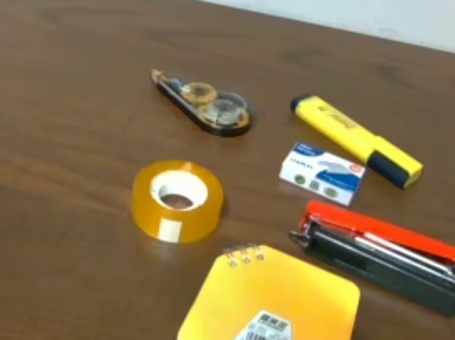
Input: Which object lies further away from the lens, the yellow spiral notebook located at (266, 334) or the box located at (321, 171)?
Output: the box
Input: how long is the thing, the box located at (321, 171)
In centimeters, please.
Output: 5.1 centimeters
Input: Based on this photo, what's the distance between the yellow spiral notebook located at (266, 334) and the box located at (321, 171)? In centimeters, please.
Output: 13.9 centimeters
